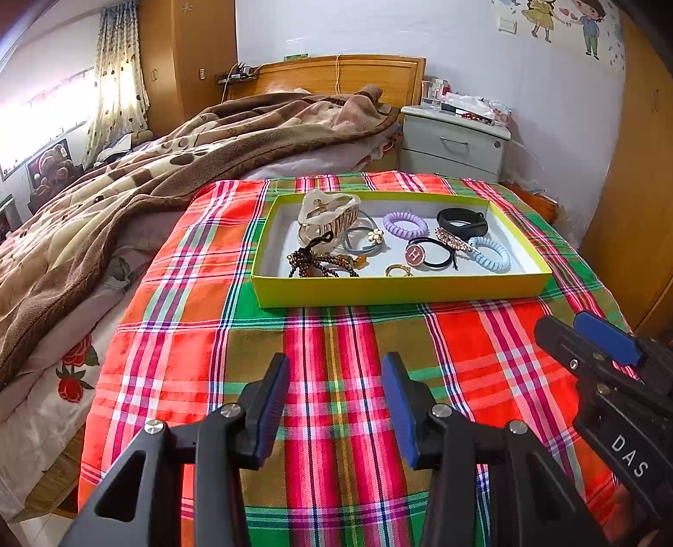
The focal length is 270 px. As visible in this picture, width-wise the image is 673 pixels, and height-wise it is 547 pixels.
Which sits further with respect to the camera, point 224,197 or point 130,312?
point 224,197

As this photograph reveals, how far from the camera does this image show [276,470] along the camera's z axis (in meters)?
0.118

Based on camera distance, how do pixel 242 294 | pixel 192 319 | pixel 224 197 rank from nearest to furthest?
pixel 192 319
pixel 242 294
pixel 224 197

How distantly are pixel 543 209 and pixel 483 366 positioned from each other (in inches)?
45.79

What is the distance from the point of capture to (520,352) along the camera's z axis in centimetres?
17.4

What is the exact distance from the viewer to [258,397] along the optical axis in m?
0.085

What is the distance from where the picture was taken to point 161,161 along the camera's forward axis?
0.674m

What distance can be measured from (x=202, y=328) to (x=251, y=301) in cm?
4.8

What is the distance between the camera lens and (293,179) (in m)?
0.409

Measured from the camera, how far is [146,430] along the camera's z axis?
0.059m

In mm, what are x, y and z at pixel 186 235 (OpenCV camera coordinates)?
(-183, -49, 289)

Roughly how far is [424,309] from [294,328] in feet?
0.345

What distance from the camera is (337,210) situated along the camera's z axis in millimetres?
262

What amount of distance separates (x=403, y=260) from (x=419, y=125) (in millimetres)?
805

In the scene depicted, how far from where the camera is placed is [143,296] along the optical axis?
0.708 feet

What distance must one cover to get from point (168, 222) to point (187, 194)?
7.0 centimetres

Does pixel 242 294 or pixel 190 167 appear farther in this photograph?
pixel 190 167

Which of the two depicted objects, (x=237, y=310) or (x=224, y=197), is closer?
(x=237, y=310)

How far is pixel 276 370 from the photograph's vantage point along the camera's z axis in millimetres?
105

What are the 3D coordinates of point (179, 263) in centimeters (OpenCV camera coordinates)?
(-17.1, -1.4, 25.6)

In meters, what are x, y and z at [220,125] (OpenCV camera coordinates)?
(-0.550, -0.718, 1.053)

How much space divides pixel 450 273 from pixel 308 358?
0.156 meters

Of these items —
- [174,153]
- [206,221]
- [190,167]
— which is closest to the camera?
[206,221]
